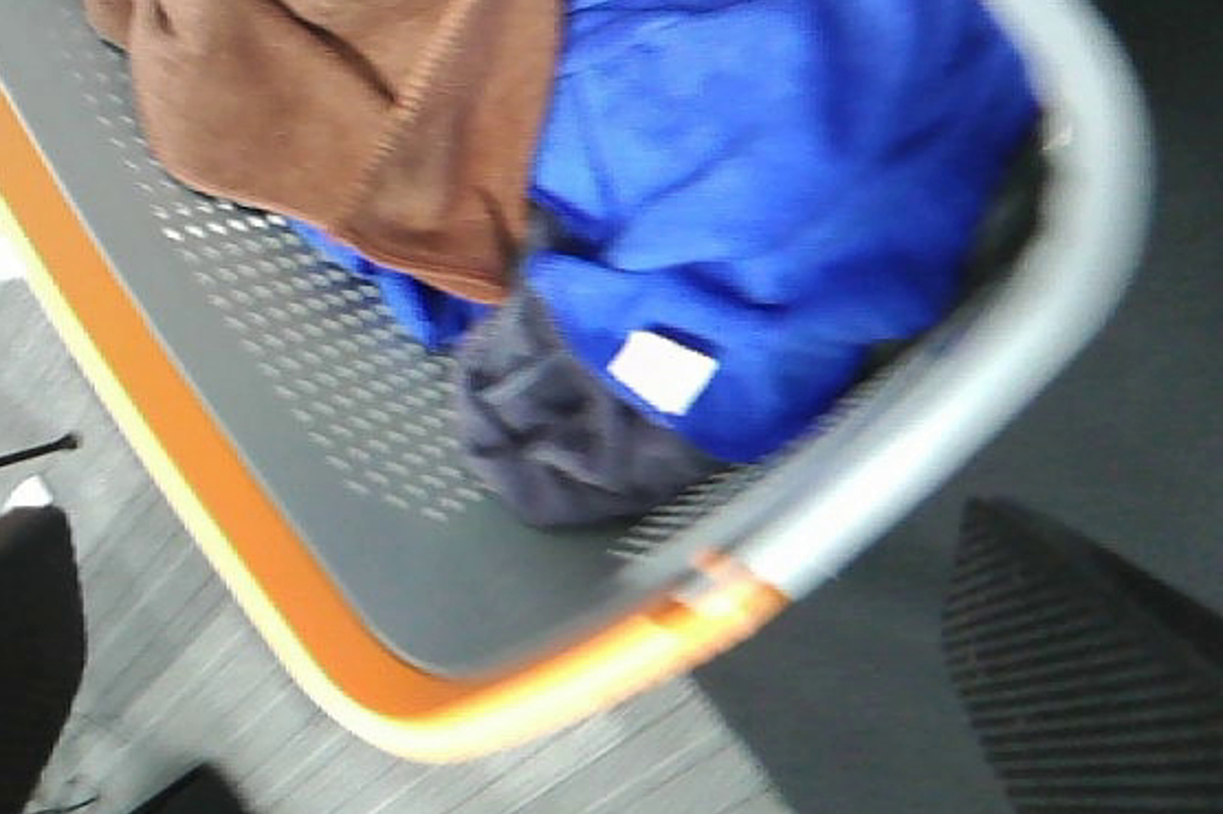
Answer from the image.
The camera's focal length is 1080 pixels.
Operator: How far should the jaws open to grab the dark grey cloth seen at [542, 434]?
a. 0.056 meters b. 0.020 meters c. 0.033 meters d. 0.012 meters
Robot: a
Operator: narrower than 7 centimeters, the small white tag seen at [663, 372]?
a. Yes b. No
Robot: a
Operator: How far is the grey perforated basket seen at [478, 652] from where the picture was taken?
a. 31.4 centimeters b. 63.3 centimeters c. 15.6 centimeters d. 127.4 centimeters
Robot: a
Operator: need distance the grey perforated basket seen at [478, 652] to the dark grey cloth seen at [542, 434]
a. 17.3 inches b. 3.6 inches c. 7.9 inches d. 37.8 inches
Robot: b
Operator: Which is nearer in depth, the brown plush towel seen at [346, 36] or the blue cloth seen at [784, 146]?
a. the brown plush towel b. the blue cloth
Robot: b
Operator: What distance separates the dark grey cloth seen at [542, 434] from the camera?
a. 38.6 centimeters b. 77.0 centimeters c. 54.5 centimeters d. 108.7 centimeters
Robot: a
